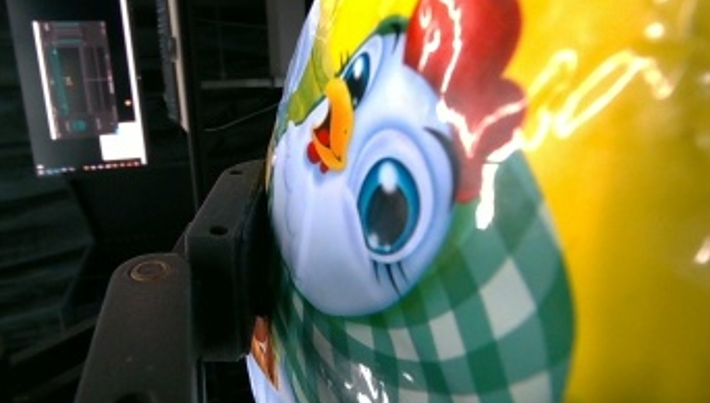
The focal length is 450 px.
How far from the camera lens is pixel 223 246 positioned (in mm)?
89

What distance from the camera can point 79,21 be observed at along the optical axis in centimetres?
142.8

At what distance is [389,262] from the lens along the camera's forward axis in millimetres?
68

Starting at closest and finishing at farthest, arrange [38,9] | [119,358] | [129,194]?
[119,358], [38,9], [129,194]

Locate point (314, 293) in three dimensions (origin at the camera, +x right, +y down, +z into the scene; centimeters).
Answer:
(-0.7, 1.7, 8.2)

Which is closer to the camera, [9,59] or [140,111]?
[140,111]

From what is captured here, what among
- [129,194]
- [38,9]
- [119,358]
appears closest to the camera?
[119,358]

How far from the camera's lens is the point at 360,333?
2.90 inches

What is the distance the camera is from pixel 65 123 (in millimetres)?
1470

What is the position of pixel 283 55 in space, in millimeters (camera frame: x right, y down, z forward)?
(-262, -534, 1622)

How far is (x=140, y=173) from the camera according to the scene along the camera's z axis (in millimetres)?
1579

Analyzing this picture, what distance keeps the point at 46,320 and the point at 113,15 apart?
4.727 feet

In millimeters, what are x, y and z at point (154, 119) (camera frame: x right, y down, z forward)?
(-725, -297, 1582)

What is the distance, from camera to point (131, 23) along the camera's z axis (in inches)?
58.09

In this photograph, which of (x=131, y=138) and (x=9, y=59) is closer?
(x=131, y=138)

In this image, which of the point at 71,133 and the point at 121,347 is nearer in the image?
the point at 121,347

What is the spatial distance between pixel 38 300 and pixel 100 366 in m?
2.420

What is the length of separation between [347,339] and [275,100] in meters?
1.892

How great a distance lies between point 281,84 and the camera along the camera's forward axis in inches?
64.68

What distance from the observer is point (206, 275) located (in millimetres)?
90

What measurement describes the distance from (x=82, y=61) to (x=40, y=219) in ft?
2.858

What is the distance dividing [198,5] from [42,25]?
56.0 cm

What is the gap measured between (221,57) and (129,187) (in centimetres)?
60.5
